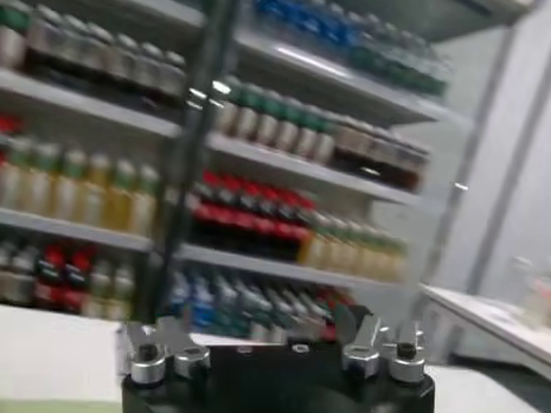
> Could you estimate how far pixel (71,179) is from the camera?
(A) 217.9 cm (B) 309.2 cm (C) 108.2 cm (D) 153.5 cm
(C) 108.2 cm
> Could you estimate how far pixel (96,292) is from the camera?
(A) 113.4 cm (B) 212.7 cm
(A) 113.4 cm
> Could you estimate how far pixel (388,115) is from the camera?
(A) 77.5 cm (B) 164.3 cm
(B) 164.3 cm
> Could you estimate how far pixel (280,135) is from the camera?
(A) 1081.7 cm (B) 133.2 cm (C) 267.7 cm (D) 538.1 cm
(B) 133.2 cm
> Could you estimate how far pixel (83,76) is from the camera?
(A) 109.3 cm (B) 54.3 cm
(A) 109.3 cm
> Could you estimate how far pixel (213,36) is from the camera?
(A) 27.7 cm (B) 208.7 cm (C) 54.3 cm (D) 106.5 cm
(D) 106.5 cm
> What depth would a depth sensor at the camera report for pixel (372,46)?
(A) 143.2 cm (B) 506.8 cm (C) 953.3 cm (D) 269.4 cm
(A) 143.2 cm
